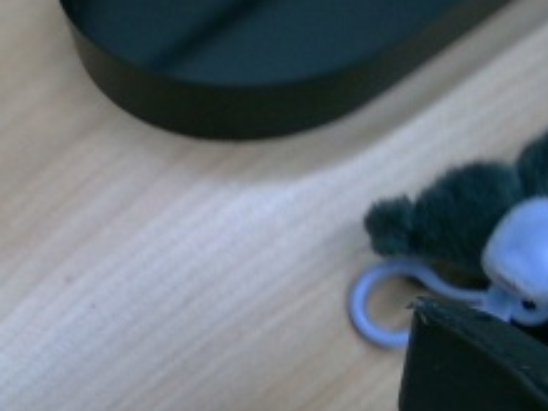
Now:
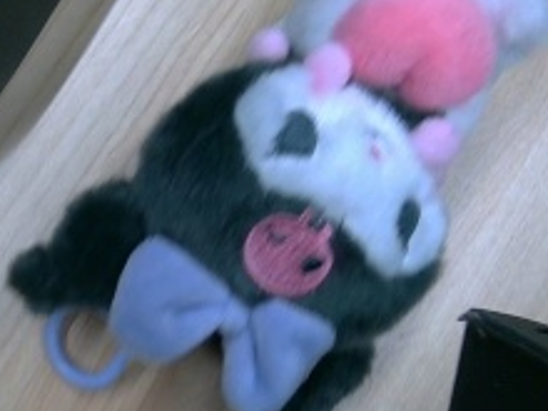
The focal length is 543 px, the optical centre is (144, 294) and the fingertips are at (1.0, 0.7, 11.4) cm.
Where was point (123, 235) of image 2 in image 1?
[500, 197]
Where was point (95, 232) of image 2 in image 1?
[475, 191]
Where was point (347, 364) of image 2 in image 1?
out of view
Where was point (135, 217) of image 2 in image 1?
[521, 183]
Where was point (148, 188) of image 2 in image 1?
out of view
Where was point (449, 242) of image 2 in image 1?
out of view
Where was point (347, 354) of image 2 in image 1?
out of view
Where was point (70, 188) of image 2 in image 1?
[409, 184]
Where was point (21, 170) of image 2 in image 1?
[367, 163]
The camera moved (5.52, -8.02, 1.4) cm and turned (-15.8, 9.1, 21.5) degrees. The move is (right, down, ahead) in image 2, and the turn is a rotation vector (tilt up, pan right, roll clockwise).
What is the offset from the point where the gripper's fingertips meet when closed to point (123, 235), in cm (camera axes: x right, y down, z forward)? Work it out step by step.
Match in image 1: (500, 197)
Lens distortion: small
Without the rotation = (500, 197) rotated by (15.8, -9.1, -21.5) degrees = (335, -69)
Parallax in y = -69 - 235 = -304 px
Pixels from centre = -69 - 294 = -363 px
Depth = (focal length * move down - pixels from centre * move ahead) / parallax = (543 * (-8.02) - (-363) * 1.4) / (-304) = (-4354.86 - (-508.2)) / (-304) = -3846.66 / (-304) = 12.7 cm
Right of the camera = (x - centre x) * depth / focal length = (123 - 144) * 12.7 / 543 = -0.5 cm
Down from the camera = (y - centre y) * depth / focal length = (235 - 294) * 12.7 / 543 = -1.4 cm
Offset = (right, down, depth) - fingertips = (-0.5, -1.4, 12.7) - (1.0, 0.7, 11.4) = (-1.5, -2.1, 1.3) cm
If I closed now, would that point be between the fingertips? no
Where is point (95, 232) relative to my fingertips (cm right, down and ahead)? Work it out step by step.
Match in image 1: (475, 191)
Lens distortion: small
Without the rotation = (475, 191) rotated by (15.8, -9.1, -21.5) degrees = (310, -68)
Parallax in y = -68 - 232 = -300 px
Pixels from centre = -68 - 294 = -362 px
Depth = (focal length * move down - pixels from centre * move ahead) / parallax = (543 * (-8.02) - (-362) * 1.4) / (-300) = (-4354.86 - (-506.8)) / (-300) = -3848.06 / (-300) = 12.8 cm
Right of the camera = (x - centre x) * depth / focal length = (95 - 144) * 12.8 / 543 = -1.2 cm
Down from the camera = (y - centre y) * depth / focal length = (232 - 294) * 12.8 / 543 = -1.5 cm
Offset = (right, down, depth) - fingertips = (-1.2, -1.5, 12.8) - (1.0, 0.7, 11.4) = (-2.2, -2.2, 1.4) cm
If I closed now, would that point be between the fingertips? no
